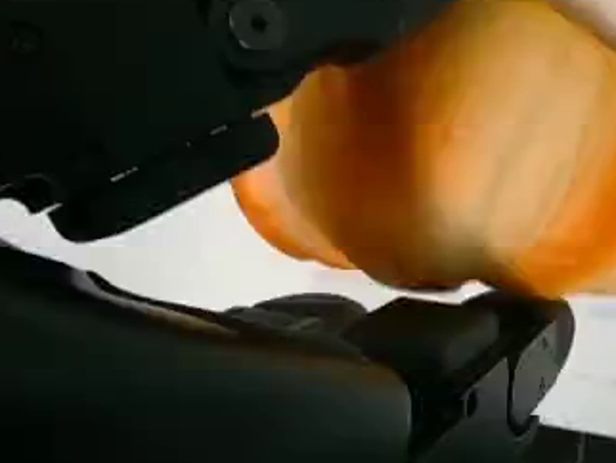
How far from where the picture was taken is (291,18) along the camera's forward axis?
0.280ft

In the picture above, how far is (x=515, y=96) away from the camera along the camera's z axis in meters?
0.12

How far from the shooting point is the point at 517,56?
0.398 ft

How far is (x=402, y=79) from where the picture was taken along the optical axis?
123mm

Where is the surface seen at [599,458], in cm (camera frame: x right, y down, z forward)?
(27.0, 21.2, 67.6)

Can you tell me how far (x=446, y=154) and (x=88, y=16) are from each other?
6.5 centimetres

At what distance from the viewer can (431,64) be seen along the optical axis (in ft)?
0.40

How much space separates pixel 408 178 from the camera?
126mm

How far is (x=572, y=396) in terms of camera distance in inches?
14.44

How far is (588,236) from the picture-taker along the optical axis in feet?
0.43

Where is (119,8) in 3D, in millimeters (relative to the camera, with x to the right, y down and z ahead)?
(-18, -22, 76)

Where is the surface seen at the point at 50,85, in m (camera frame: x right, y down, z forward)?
(-0.024, -0.014, 0.074)

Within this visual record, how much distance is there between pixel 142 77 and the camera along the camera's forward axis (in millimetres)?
78
